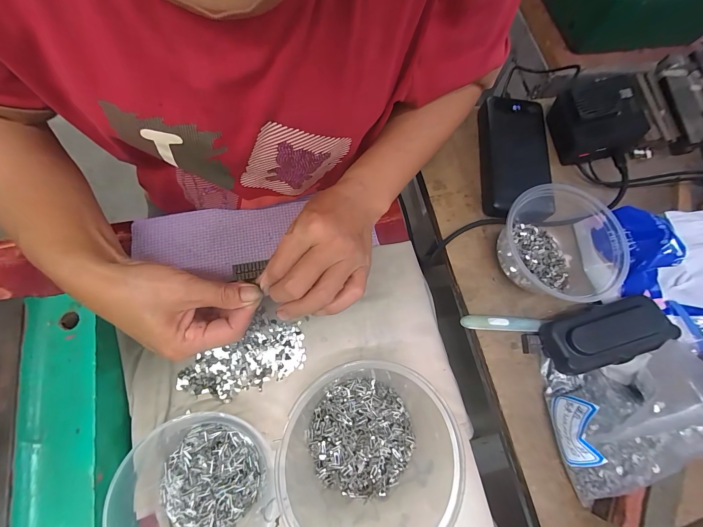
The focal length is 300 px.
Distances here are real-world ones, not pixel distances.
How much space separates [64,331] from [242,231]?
17.7 cm

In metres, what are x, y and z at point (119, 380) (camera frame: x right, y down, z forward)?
(-0.213, 0.107, 0.272)

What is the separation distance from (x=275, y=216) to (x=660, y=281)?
1.335 feet

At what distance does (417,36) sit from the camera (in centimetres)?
20.4

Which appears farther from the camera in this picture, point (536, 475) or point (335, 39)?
point (536, 475)

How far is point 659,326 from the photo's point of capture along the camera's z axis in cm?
26.0

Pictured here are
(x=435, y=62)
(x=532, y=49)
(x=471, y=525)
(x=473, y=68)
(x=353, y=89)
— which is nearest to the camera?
(x=353, y=89)

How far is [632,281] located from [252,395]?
39.3cm

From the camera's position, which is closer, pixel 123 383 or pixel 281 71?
pixel 281 71

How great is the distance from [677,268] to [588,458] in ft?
0.653

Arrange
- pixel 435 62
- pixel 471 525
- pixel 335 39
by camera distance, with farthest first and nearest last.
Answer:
pixel 471 525 → pixel 435 62 → pixel 335 39

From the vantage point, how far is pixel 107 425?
0.247m

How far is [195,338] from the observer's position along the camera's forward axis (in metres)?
0.220

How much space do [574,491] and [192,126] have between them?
437 millimetres

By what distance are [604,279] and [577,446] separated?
16.7cm

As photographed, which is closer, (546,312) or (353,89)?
(353,89)

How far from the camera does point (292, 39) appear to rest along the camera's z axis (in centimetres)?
17.7

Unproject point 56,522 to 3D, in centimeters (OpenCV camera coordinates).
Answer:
(-21.2, 18.6, 21.3)

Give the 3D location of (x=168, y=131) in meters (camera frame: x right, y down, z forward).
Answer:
(-0.134, -0.096, 0.217)

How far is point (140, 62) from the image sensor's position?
0.179m

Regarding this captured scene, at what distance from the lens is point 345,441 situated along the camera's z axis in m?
0.271

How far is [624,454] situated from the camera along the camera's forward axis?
24.2 cm

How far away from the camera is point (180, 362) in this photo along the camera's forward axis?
0.288m
